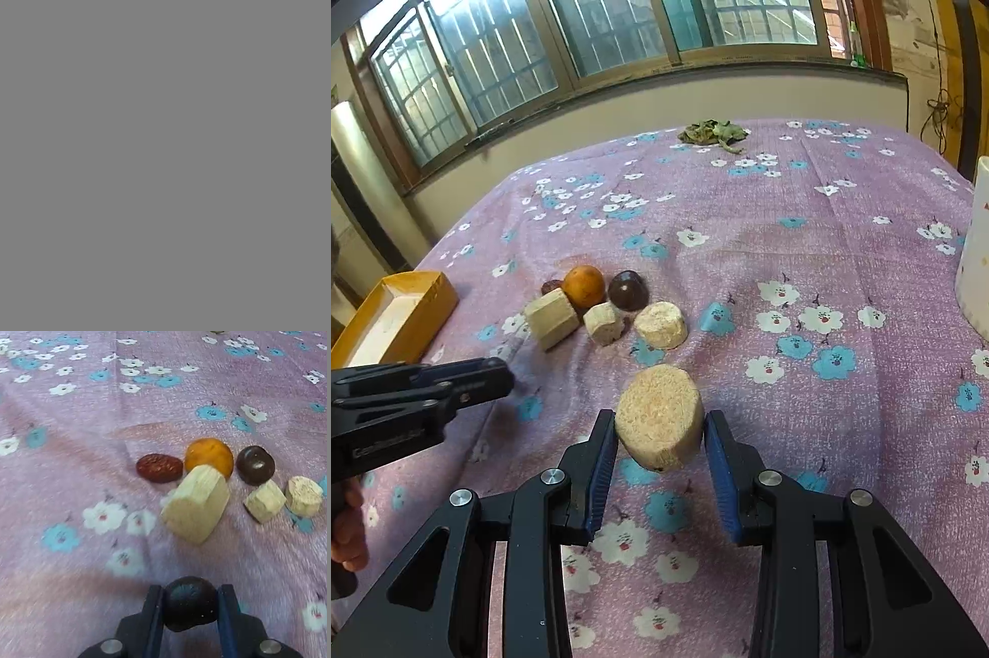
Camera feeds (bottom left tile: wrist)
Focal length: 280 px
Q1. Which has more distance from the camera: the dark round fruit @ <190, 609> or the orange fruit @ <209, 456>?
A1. The orange fruit.

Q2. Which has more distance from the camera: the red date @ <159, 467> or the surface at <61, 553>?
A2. The red date @ <159, 467>.

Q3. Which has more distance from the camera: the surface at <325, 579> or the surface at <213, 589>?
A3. The surface at <325, 579>.

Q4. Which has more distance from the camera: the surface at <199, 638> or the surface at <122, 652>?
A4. The surface at <199, 638>.

